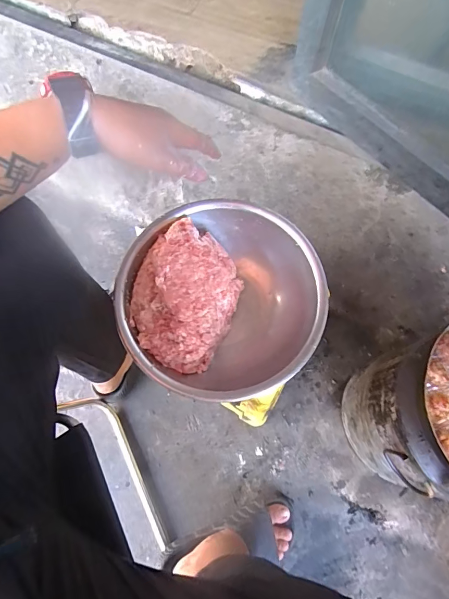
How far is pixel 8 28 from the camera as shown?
1.107 meters

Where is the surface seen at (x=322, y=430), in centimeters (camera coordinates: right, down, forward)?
(21.6, 28.9, 81.4)

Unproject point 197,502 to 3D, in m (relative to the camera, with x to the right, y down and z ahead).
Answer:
(-0.056, 0.422, 0.765)

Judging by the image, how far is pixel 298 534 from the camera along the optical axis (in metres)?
0.756

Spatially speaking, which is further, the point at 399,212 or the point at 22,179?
the point at 399,212

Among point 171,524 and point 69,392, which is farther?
point 69,392

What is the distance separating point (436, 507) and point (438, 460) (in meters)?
0.343

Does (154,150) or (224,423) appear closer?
(154,150)

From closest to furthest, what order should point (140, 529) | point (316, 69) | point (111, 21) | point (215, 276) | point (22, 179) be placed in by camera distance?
point (22, 179), point (215, 276), point (140, 529), point (316, 69), point (111, 21)

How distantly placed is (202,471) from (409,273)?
64.4 centimetres

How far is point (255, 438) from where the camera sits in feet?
2.638

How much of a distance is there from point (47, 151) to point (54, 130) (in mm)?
21

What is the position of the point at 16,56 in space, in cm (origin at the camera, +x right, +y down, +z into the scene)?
(-61.2, -71.7, 108.9)

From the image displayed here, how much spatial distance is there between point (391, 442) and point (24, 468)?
52.2 cm

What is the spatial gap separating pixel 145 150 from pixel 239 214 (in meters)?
0.255

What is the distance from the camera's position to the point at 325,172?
0.915m

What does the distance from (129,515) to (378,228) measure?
84.2 cm

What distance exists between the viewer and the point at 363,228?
89.0 centimetres

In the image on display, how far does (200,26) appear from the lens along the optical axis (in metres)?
1.049

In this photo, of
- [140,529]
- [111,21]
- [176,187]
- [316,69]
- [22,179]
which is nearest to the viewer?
[22,179]

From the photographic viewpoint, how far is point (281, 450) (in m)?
0.797

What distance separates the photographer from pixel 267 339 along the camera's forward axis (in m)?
0.572

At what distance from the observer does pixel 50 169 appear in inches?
14.40
